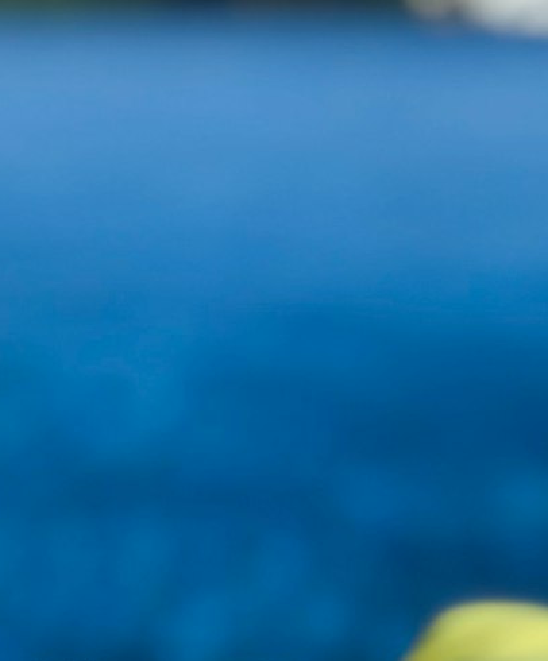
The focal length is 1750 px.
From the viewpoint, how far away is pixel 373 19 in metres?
3.13

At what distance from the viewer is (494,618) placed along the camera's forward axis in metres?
1.35

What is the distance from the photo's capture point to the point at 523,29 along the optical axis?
3117mm

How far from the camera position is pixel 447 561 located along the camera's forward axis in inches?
97.4

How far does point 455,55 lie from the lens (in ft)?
10.2

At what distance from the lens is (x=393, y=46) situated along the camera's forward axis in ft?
10.3

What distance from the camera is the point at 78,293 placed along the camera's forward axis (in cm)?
268
